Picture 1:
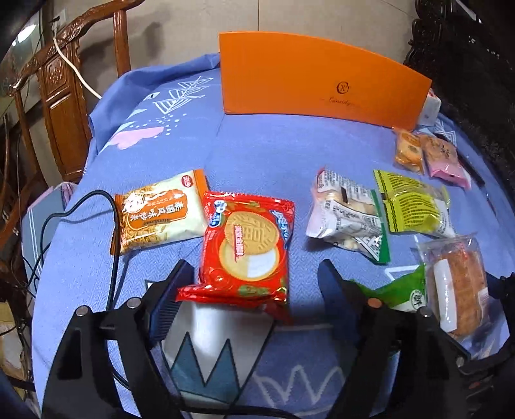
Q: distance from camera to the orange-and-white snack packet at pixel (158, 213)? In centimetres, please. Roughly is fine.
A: 13 cm
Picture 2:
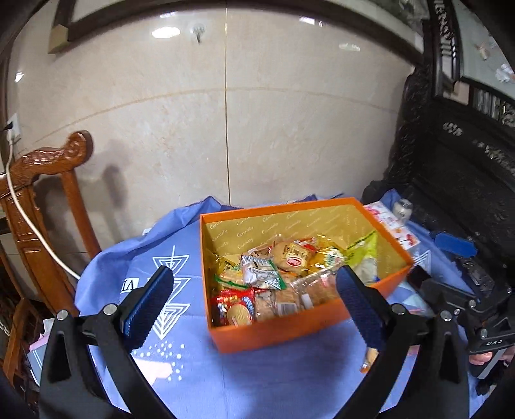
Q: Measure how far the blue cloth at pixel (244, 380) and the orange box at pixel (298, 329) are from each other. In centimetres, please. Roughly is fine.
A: 11 cm
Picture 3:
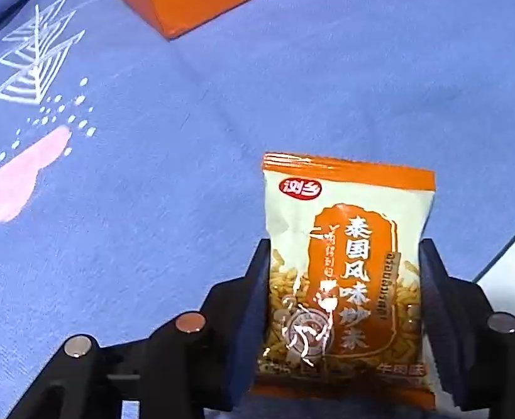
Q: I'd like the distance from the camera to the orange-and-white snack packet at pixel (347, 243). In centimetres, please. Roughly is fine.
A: 12 cm
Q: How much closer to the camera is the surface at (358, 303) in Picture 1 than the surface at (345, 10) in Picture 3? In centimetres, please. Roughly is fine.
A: 15 cm
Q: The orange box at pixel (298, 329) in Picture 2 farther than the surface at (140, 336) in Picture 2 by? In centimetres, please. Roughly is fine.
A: 17 cm
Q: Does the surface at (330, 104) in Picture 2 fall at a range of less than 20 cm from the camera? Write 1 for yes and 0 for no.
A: 0
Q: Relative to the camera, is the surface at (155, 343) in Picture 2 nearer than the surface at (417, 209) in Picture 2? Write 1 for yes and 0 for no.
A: 1
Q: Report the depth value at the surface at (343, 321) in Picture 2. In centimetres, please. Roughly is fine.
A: 29 cm
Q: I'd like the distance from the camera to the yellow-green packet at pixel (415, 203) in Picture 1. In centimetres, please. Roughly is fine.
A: 13 cm
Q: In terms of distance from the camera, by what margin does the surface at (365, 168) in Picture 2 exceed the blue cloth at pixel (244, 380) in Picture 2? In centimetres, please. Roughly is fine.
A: 33 cm
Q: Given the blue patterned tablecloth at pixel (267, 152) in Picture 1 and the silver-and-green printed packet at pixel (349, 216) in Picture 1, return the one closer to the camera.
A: The silver-and-green printed packet
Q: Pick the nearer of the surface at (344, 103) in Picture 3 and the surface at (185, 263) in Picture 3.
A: The surface at (185, 263) in Picture 3
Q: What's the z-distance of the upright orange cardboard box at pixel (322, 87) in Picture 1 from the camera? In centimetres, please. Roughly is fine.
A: 21 cm
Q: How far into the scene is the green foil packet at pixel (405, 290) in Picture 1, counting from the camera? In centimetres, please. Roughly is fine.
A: 8 cm
